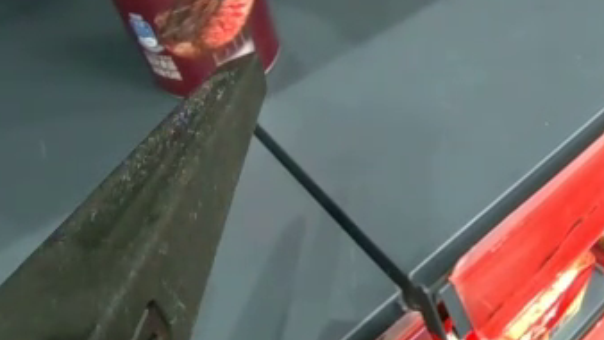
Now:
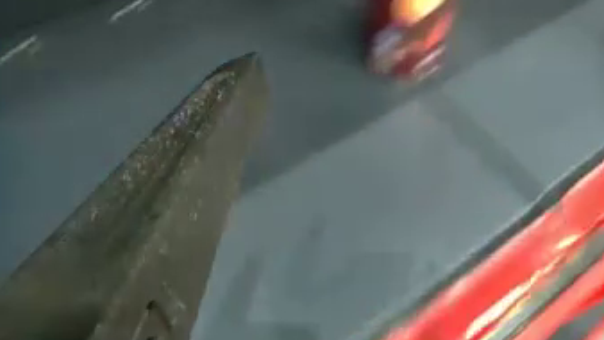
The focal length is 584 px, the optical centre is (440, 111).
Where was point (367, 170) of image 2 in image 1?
hidden
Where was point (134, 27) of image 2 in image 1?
out of view
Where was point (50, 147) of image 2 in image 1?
out of view
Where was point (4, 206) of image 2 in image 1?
out of view
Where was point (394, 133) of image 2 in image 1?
hidden
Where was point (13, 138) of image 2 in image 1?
out of view
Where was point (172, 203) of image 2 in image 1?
on the gripper
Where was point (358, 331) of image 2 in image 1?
out of view
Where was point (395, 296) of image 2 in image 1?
out of view
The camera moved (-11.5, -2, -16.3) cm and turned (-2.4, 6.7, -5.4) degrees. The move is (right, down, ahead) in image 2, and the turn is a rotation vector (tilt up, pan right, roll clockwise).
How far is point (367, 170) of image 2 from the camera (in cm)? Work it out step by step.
Match in image 1: hidden, so can't triangulate
Depth: about 38.3 cm
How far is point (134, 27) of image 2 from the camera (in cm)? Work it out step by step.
Match in image 1: out of view, so can't triangulate
Depth: about 42.1 cm
